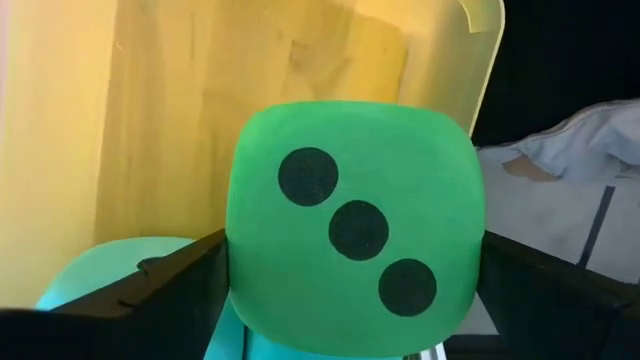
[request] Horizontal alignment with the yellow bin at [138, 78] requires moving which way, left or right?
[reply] left
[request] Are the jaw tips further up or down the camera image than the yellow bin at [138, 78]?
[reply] down
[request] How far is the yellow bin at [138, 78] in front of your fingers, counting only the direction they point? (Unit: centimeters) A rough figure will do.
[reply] 8cm
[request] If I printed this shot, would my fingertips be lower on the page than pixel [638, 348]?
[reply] no
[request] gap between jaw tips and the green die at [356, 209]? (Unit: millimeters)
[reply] 19mm
